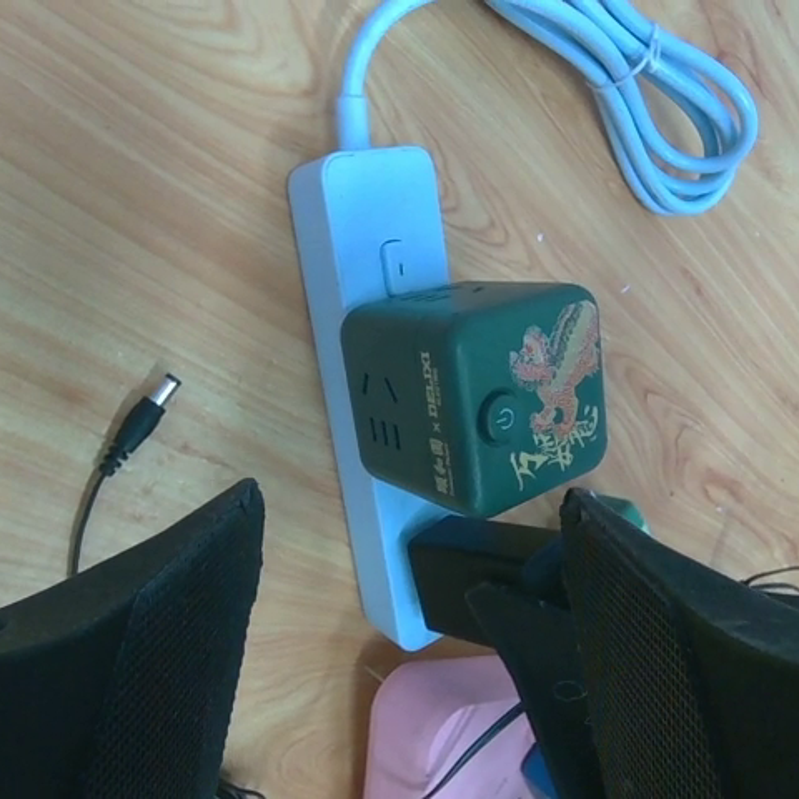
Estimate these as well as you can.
(1) In which horizontal direction in the image should the gripper be moved to line up with the white power strip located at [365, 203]?
Solution: Left.
(2) Sideways direction to move the gripper away from the dark green cube adapter?
Solution: Left.
(3) To get the white power strip onto the dark green cube adapter, is the required image direction down or up?
Solution: Down.
